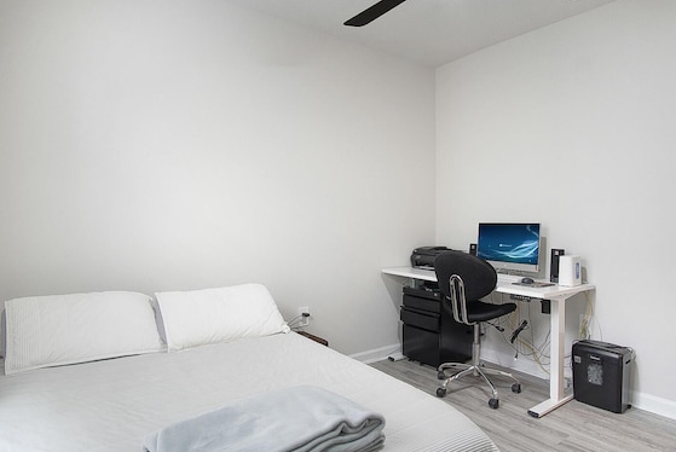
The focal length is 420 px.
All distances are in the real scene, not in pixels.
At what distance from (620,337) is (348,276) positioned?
202 centimetres

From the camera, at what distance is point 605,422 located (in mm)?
2567

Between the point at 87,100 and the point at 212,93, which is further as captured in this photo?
the point at 212,93

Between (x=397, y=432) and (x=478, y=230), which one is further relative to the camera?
(x=478, y=230)

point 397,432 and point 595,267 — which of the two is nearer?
point 397,432

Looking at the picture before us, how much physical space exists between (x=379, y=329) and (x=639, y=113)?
102 inches

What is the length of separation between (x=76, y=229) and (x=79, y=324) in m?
0.61

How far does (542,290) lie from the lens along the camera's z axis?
2.68m

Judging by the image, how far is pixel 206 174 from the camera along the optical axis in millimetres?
2842

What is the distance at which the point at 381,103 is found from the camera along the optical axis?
3766mm

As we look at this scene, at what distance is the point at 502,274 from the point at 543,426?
1.18m

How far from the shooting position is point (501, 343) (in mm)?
3630

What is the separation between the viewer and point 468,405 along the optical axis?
9.23ft

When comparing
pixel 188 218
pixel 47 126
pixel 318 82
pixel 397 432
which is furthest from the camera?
pixel 318 82

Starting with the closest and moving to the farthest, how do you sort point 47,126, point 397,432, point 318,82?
point 397,432 < point 47,126 < point 318,82

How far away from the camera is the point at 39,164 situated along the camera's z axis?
2.30 m

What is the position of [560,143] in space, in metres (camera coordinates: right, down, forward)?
(1.73, -0.64, 3.19)

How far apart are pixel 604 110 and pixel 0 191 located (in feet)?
12.4

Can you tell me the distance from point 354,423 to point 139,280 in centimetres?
192

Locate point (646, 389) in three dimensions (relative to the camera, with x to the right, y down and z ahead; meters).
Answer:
(2.03, 1.08, 2.74)

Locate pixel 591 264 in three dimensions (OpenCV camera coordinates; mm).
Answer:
(1855, 277, 3018)

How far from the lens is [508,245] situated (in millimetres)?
3331

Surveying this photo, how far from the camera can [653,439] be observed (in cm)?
235
